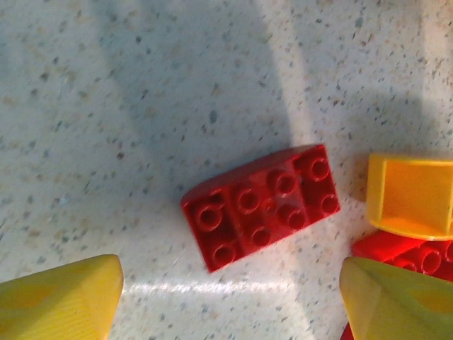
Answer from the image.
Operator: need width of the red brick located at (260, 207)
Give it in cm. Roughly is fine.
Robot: 4 centimeters
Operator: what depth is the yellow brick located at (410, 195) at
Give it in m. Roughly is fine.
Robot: 0.12 meters
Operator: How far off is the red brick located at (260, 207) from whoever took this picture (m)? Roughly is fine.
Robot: 0.11 meters
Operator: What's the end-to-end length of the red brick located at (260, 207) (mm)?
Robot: 61 millimeters
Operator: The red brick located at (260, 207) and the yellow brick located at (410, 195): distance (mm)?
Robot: 69 millimeters
